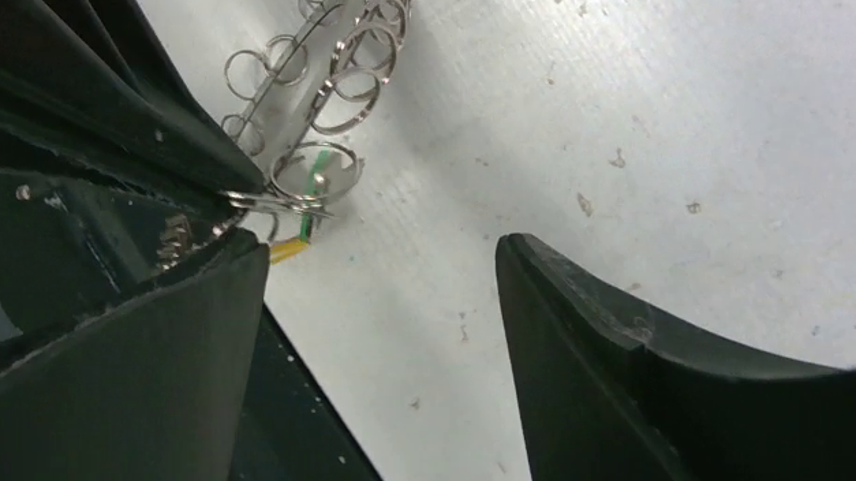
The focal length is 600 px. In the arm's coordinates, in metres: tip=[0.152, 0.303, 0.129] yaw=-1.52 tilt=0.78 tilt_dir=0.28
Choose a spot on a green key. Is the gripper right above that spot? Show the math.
Green key: pixel (320, 167)
Spot straight below the gripper: (442, 175)
Gap right in the picture ~ -0.058 m
Gap up in the picture ~ 0.002 m
Picture right, in the arm's axes = (cos(yaw), sin(yaw)) = (cos(-1.52), sin(-1.52)) = (0.051, -0.999)
Picture up, in the arm's axes = (-sin(yaw), cos(yaw)) = (0.999, 0.051)
Move = gap right * picture right + gap up * picture up = -0.058 * (0.051, -0.999) + 0.002 * (0.999, 0.051) = (-0.001, 0.058) m
Target = tip + move = (0.152, 0.303) + (-0.001, 0.058) = (0.151, 0.361) m
Length of the move = sqrt((-0.001)**2 + 0.058**2) = 0.058 m
Lined up (within 0.02 m)? 0.058 >= 0.02, so no
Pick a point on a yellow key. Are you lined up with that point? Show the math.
Yellow key: pixel (286, 249)
Spot straight below the gripper: (442, 175)
Gap right in the picture ~ -0.072 m
Gap up in the picture ~ -0.035 m
Picture right, in the arm's axes = (cos(yaw), sin(yaw)) = (cos(-1.52), sin(-1.52)) = (0.051, -0.999)
Picture up, in the arm's axes = (-sin(yaw), cos(yaw)) = (0.999, 0.051)
Move = gap right * picture right + gap up * picture up = -0.072 * (0.051, -0.999) + (-0.035) * (0.999, 0.051) = (-0.039, 0.070) m
Target = tip + move = (0.152, 0.303) + (-0.039, 0.070) = (0.113, 0.373) m
Length of the move = sqrt((-0.039)**2 + 0.070**2) = 0.080 m
Lined up (within 0.02 m)? 0.080 >= 0.02, so no
